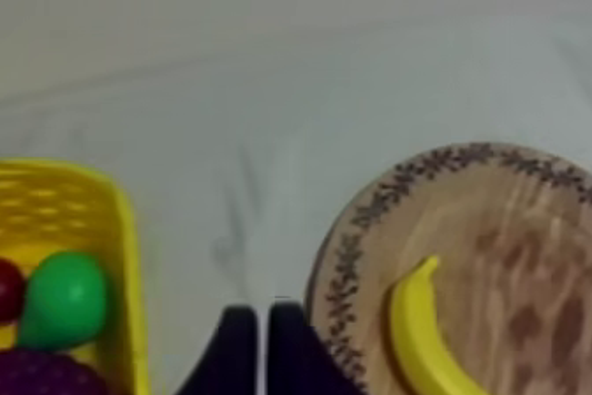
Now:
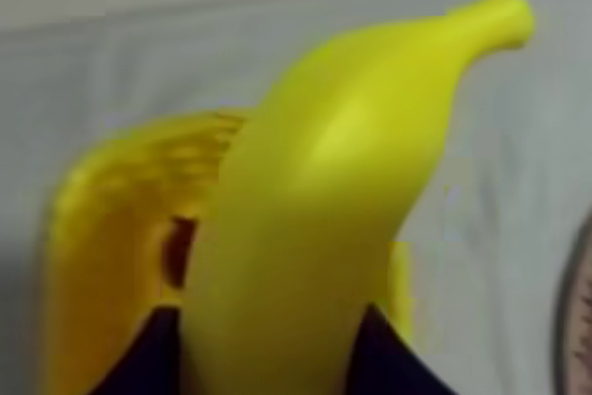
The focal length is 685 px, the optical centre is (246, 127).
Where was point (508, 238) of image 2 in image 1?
[257, 256]
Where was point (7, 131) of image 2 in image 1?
out of view
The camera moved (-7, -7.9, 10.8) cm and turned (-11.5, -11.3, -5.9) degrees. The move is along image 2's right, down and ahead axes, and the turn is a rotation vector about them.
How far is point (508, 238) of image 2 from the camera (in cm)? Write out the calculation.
Same point in image 1: (257, 256)
Lens distortion: too large to triangulate
Depth by eye ≈ 45.6 cm
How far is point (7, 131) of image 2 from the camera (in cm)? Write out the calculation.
Same point in image 1: out of view, so can't triangulate
Depth by eye ≈ 53.5 cm
